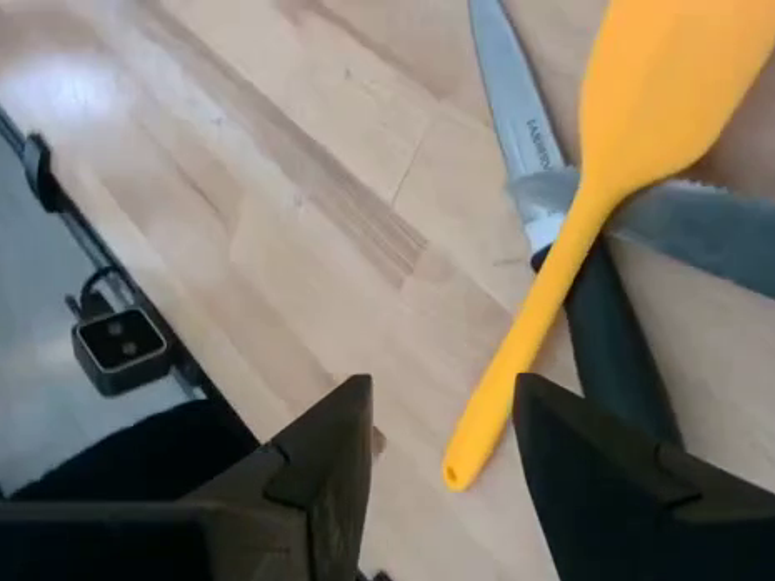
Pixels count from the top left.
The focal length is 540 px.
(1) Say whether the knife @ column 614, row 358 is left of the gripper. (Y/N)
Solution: N.
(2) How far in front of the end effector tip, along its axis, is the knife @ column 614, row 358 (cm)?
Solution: Approximately 4.2 centimeters.
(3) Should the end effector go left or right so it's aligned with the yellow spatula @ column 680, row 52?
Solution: Right.
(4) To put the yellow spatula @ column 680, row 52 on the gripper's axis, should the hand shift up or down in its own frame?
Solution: Up.
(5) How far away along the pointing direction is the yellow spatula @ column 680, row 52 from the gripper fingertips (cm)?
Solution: Approximately 3.1 centimeters.
